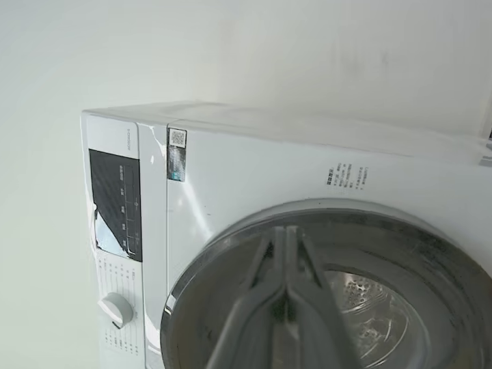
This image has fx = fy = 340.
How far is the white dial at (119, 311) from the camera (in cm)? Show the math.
True size ≈ 5.3 cm
Endpoints: (106, 296), (128, 321)
Size in the image = sqrt((128 - 106)^2 + (321 - 296)^2) = 33 px
Distance = focal length * true size / size in the image = 340 * 5.3 / 33 = 54.6 cm
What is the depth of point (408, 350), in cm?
53.6
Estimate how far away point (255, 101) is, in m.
0.967
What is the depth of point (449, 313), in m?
0.430
